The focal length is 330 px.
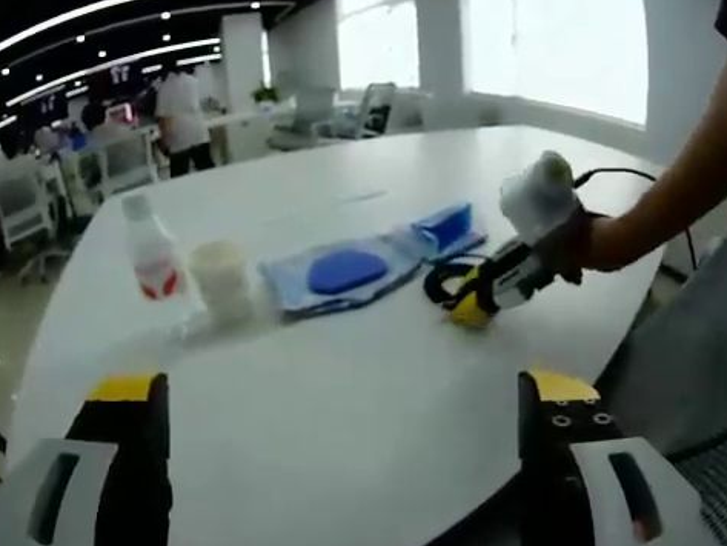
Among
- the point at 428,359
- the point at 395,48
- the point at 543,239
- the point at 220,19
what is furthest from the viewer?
the point at 220,19

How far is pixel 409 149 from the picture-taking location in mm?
1111

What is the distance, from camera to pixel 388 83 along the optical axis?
267.6cm

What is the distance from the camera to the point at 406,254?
17.99 inches

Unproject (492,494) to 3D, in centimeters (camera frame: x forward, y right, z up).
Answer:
(18.8, 9.8, -16.8)

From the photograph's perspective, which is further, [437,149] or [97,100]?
[97,100]

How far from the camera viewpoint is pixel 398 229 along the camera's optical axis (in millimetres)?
548

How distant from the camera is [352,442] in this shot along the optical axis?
0.239m

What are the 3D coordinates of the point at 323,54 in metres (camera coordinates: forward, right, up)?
(4.152, -0.572, 3.326)

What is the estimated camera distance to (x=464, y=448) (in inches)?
8.94

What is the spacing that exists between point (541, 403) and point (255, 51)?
613.4 centimetres

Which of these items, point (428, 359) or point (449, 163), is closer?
point (428, 359)

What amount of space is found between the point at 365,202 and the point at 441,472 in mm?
559

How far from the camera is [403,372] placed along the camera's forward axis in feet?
0.990

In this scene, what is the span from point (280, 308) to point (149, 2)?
5.406 meters

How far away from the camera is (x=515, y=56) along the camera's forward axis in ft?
6.549

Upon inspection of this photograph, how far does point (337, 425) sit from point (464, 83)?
302.4 centimetres

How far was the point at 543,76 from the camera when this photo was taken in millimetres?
1882

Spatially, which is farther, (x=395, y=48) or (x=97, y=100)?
(x=395, y=48)

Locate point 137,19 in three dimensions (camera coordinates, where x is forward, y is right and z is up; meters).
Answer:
(2.815, -3.346, 3.711)

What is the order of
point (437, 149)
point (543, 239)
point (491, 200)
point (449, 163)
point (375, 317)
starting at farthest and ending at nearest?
point (437, 149), point (449, 163), point (491, 200), point (375, 317), point (543, 239)

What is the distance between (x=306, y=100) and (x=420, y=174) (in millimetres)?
2550

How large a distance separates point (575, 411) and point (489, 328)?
27.9 cm
